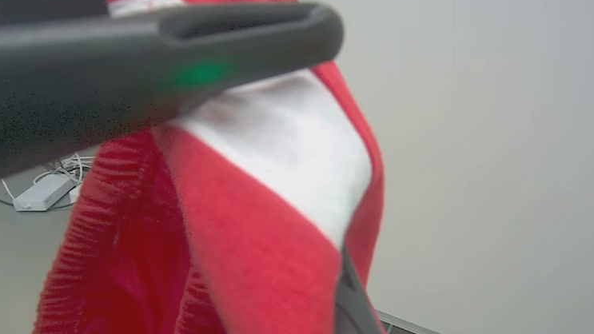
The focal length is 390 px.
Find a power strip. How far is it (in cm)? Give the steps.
Location: (45, 193)
Edge pixels: (20, 211), (68, 176)
Apparent size = √((68 − 20)² + (211 − 176)²) = 59 px
Actual size ≈ 17.5 cm
Depth = focal length × actual size ÷ apparent size = 390 × 17.5 ÷ 59 = 115.7 cm
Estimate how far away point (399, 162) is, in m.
0.594
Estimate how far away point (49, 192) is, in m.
1.159
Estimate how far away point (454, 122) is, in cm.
53.5
